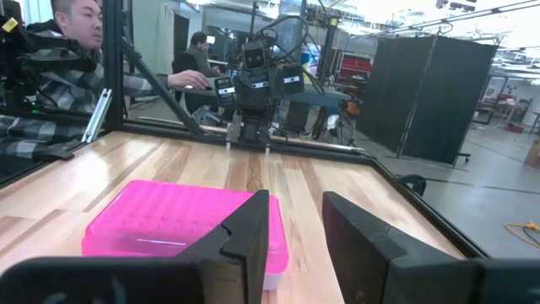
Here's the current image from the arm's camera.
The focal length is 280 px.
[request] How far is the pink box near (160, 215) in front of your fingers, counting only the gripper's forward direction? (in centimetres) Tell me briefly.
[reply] Looks like 16.2 centimeters.
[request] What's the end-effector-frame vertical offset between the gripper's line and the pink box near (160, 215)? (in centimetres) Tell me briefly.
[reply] Nudge it 11.3 centimeters down.
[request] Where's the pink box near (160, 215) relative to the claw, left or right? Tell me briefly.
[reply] Easy: left.
